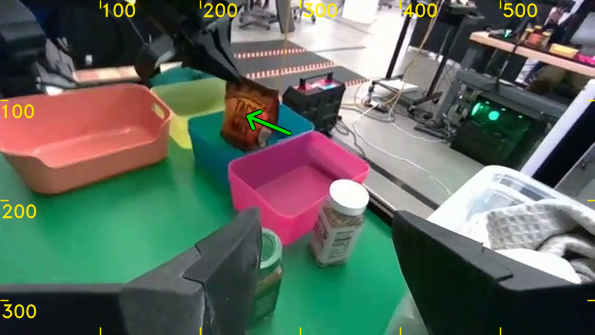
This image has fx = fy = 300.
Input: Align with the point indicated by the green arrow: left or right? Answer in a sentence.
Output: Relative to the gripper, the point indicated by the green arrow is on the left.
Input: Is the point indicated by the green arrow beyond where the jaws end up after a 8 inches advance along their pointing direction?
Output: yep
